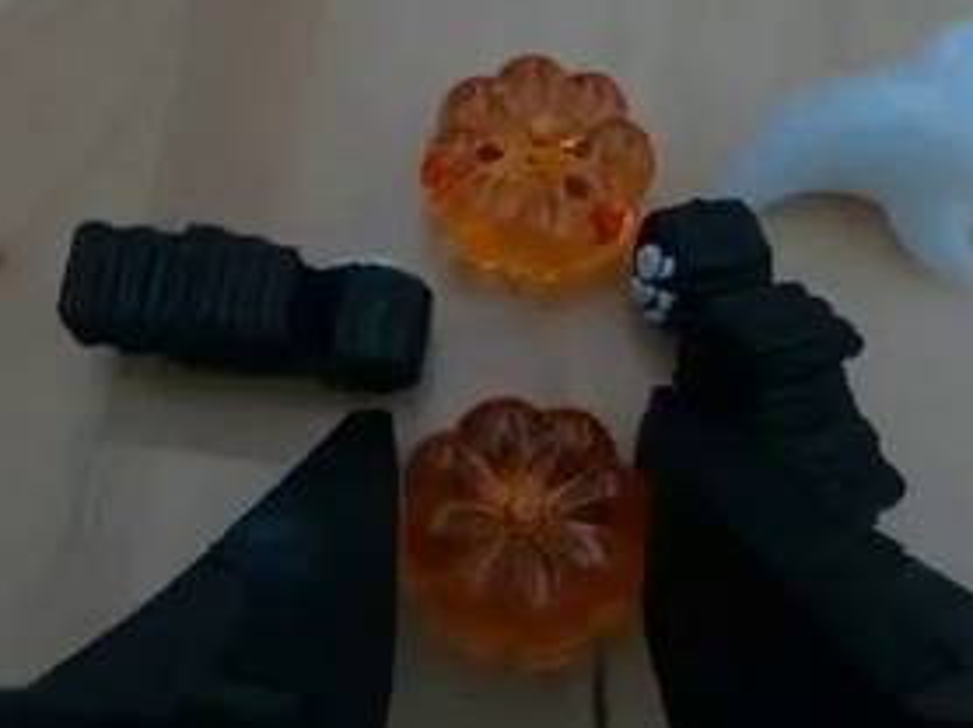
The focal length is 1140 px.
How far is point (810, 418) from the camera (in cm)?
10.0
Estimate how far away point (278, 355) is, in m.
0.108
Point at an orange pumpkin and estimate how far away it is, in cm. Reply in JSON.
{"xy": [519, 519], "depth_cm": 10.0}
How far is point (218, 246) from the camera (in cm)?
10.7
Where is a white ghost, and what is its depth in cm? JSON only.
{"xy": [901, 145], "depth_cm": 11.3}
